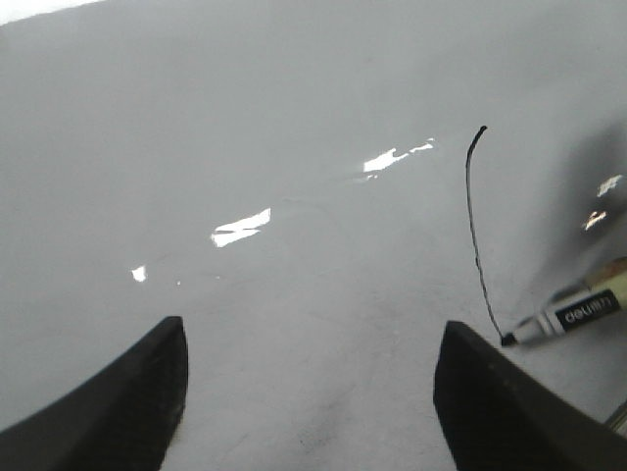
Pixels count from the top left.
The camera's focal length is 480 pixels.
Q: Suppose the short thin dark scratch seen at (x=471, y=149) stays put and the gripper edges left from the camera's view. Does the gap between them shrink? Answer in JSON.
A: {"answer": "no"}
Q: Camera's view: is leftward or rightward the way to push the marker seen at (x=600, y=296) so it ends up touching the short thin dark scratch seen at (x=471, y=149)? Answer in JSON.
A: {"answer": "leftward"}
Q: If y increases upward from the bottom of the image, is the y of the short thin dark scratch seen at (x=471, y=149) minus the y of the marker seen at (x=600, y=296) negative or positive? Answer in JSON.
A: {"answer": "positive"}
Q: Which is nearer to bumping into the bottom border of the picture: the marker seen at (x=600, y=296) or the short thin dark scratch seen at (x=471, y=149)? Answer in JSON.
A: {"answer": "the marker"}
